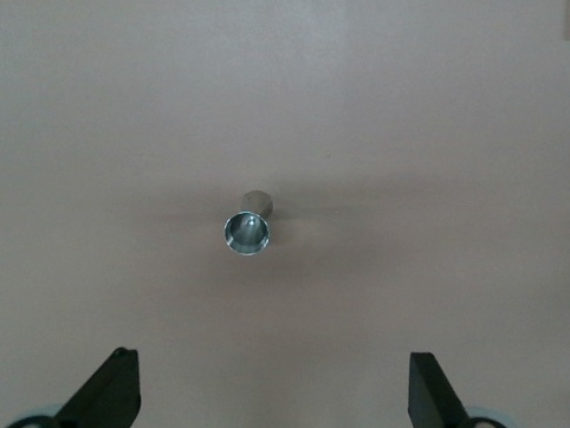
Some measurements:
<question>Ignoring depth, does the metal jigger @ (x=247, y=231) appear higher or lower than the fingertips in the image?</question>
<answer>Higher.</answer>
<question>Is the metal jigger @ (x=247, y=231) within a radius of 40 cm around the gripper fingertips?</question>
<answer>Yep.</answer>
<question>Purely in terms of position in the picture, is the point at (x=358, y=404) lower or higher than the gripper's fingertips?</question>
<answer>Lower.</answer>
